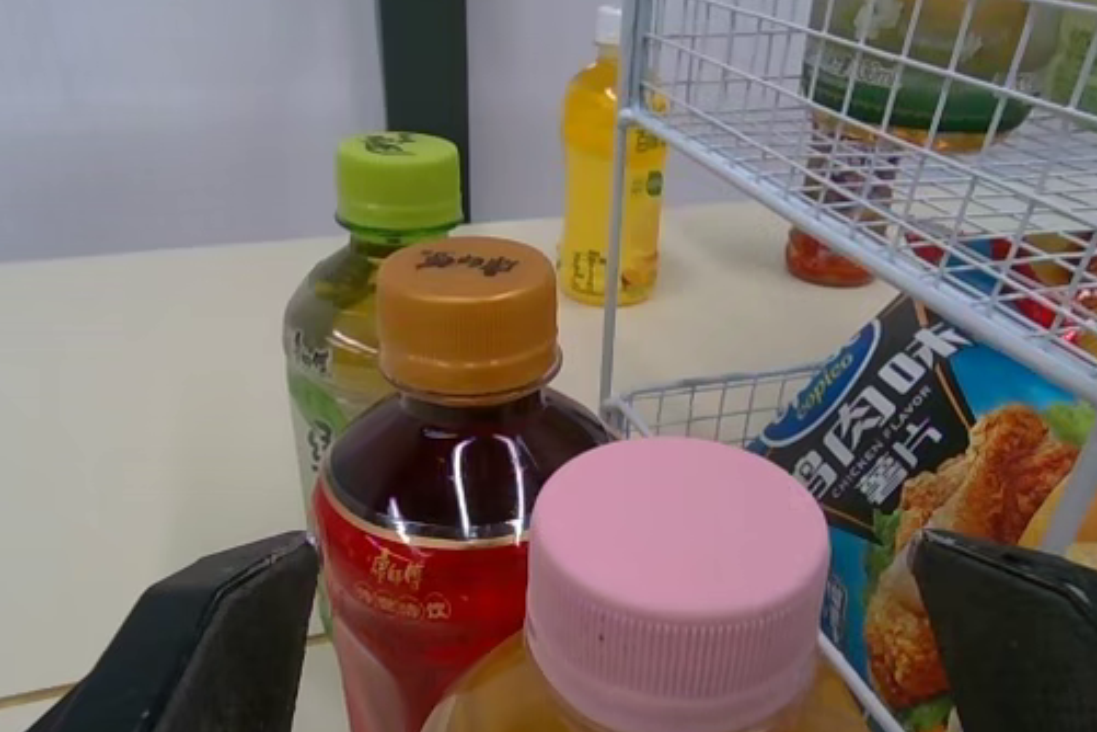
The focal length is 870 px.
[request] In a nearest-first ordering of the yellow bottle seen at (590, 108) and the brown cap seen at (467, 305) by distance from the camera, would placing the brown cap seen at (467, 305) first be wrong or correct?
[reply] correct
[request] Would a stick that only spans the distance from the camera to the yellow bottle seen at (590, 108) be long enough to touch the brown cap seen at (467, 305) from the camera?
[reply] yes
